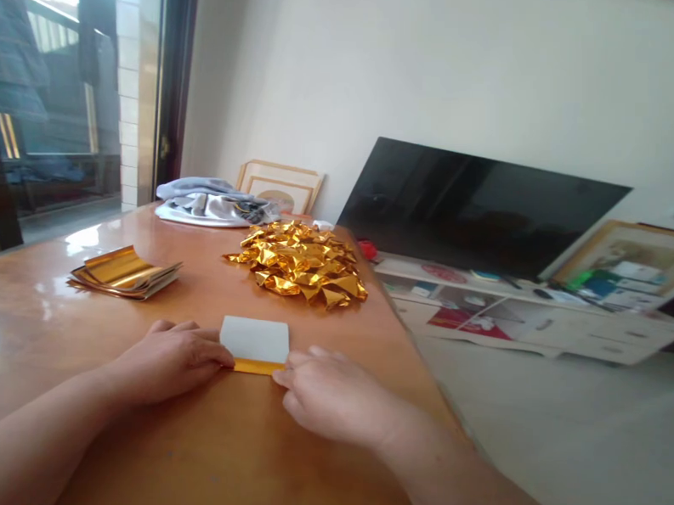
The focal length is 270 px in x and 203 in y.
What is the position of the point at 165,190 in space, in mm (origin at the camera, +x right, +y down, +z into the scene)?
(-641, -314, 901)

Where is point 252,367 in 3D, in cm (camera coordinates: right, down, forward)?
(-11.3, 20.6, 34.6)

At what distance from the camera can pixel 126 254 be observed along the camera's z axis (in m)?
0.46

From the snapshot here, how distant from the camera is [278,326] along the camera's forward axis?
1.408ft

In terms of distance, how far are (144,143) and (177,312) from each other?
4.236 feet

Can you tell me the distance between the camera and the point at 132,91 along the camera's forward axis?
102.4cm

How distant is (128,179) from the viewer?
4.139 feet

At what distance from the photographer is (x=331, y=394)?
0.794ft

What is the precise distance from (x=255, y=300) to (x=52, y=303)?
1.098ft

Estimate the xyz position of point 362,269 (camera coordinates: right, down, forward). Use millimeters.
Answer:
(64, 66, 811)

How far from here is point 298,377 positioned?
26.8cm

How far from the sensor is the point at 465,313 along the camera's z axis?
2.03 m

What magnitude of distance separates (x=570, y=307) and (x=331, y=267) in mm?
1875

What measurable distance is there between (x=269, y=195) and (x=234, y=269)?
1.11 metres

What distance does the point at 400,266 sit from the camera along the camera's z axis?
1.69 meters

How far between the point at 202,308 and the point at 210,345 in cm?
17.7

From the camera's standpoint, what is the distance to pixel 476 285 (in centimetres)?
175.9

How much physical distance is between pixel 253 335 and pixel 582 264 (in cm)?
235.9
